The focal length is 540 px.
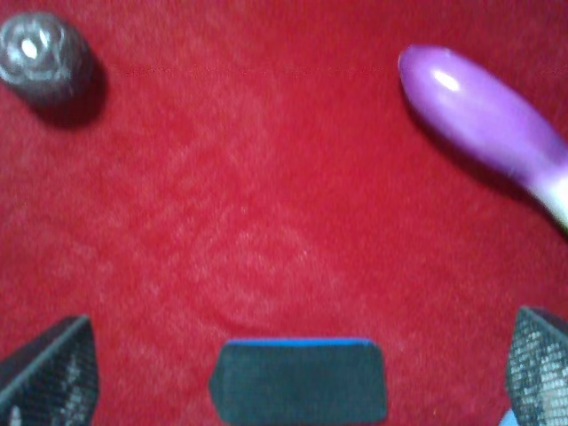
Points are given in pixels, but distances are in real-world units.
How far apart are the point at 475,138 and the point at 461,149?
18mm

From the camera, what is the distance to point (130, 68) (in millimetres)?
381

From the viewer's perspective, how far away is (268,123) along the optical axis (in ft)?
1.261

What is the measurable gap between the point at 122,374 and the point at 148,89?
0.202m

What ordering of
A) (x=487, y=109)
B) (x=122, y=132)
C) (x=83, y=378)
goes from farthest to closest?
(x=122, y=132)
(x=487, y=109)
(x=83, y=378)

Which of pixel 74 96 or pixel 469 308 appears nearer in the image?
pixel 74 96

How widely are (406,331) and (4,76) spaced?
0.314 meters

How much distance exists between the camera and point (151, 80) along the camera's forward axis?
0.382 meters

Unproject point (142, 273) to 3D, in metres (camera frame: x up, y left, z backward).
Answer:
(-0.042, 0.102, -0.385)

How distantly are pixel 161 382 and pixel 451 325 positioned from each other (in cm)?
21.2

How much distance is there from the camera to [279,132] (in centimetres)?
38.5

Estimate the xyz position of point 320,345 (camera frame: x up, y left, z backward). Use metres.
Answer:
(-0.091, -0.024, -0.374)

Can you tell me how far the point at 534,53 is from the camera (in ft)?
1.288

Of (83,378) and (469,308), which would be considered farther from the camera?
(469,308)

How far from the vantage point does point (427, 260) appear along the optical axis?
1.287 feet

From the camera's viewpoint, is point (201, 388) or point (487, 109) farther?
point (201, 388)

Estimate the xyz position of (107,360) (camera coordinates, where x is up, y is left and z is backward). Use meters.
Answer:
(-0.104, 0.126, -0.387)

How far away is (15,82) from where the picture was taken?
332mm

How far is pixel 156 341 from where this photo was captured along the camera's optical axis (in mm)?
387

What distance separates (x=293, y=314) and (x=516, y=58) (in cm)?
24.4

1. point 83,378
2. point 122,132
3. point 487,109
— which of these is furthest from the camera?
point 122,132

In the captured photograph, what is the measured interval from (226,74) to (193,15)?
0.046m

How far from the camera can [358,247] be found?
15.35 inches
